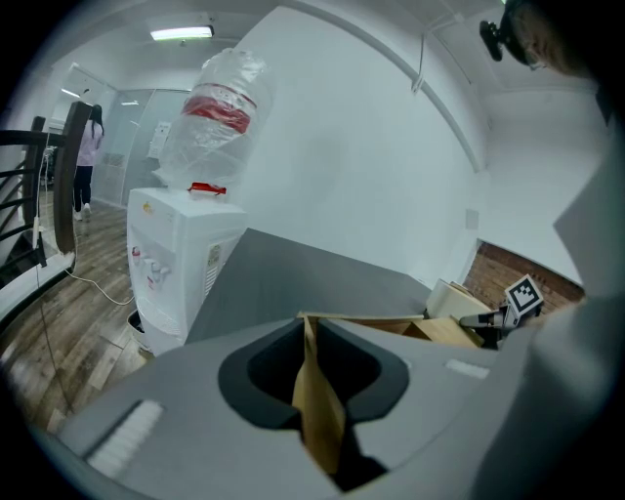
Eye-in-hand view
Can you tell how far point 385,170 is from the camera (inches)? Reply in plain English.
Approximately 26.6 in.
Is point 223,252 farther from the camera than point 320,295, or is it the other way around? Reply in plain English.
It would be point 223,252.
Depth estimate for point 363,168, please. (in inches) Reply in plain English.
It's roughly 25.4 in from the lens.
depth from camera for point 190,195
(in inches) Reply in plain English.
Looks like 12.1 in.
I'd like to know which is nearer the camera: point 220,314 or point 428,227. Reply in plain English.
That's point 220,314.
